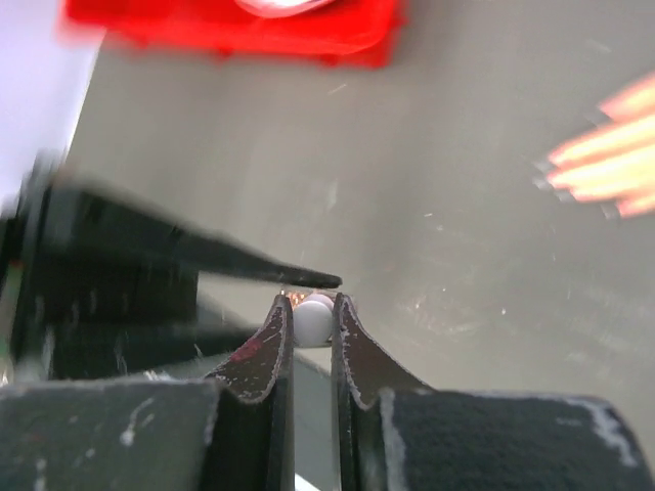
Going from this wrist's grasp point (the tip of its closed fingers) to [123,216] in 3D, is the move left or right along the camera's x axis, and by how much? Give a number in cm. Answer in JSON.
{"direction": "left", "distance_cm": 6.8}

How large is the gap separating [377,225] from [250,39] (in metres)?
0.258

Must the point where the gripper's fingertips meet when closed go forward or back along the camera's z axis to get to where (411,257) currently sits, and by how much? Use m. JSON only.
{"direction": "forward", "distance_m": 0.241}

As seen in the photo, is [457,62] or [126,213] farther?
[457,62]

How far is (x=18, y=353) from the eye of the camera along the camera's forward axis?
121 mm

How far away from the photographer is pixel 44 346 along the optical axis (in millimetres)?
125

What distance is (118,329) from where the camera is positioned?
158 millimetres

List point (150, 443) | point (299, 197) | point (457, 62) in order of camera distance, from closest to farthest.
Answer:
point (150, 443) → point (457, 62) → point (299, 197)

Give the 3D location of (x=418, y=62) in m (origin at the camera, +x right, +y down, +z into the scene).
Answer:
(0.090, -0.184, 0.393)

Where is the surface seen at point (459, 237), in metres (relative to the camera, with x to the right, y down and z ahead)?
(0.122, -0.010, 0.373)

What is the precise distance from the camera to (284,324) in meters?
0.112

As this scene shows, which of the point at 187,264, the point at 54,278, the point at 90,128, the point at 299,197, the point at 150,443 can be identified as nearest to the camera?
the point at 150,443

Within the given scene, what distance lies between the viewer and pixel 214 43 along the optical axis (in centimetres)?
48.4

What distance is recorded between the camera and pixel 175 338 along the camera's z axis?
152mm

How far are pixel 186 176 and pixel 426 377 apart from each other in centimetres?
37.1

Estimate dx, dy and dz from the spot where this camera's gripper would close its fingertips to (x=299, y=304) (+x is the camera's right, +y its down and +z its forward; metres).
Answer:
(-0.006, -0.002, -0.015)

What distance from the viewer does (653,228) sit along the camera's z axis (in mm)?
313

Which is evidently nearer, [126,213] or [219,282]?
[126,213]

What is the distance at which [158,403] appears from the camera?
0.034 m

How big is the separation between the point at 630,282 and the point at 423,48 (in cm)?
28.0

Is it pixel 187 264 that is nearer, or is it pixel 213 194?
pixel 187 264

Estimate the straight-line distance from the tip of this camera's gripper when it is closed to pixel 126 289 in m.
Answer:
0.080

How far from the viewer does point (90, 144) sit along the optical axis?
588 millimetres

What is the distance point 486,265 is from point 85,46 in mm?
647

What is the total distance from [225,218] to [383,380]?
431 mm

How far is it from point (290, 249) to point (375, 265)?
0.326ft

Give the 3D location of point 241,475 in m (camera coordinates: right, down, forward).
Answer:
(-0.012, 0.032, 0.056)
